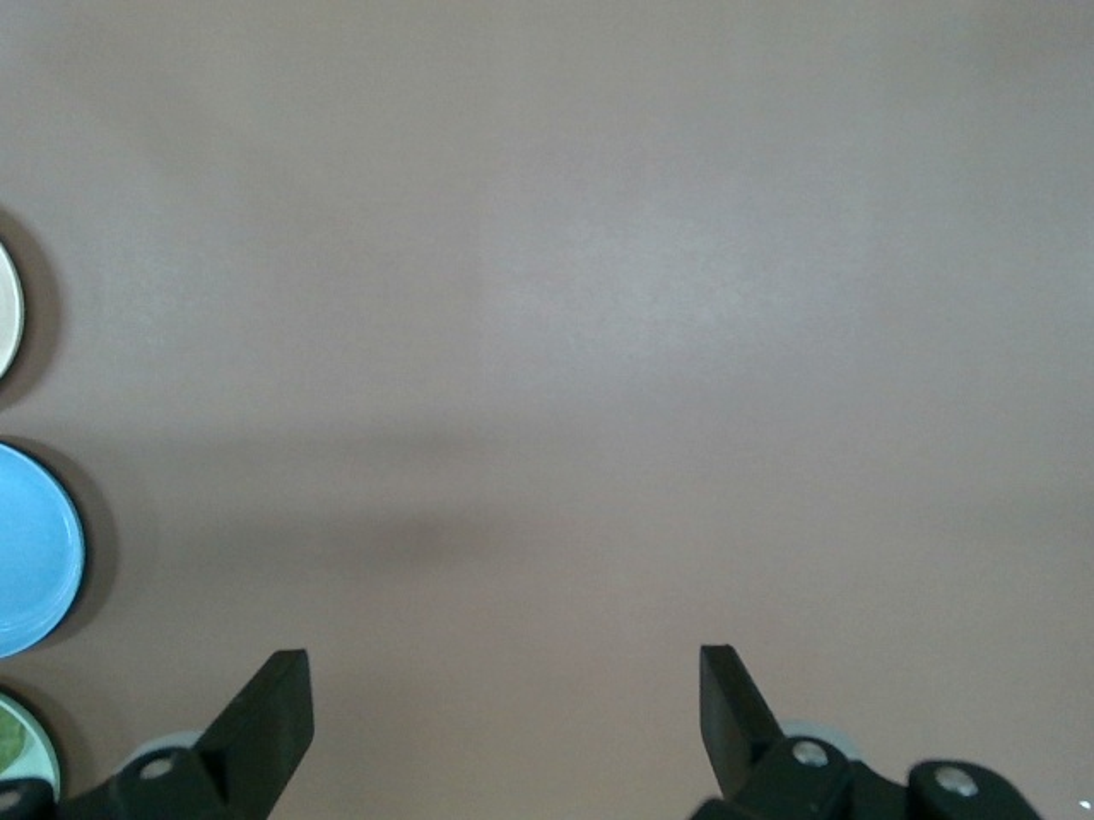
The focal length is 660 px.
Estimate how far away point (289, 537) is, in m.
0.595
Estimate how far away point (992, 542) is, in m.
0.600
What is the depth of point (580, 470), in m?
0.591
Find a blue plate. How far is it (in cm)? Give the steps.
Location: (40, 521)
Edges: (41, 467), (41, 638)
Apparent size = 638 - 467 = 171 px
True size: about 15.1 cm
Distance from the camera = focal length * true size / apparent size = 660 * 15.1 / 171 = 58.3 cm
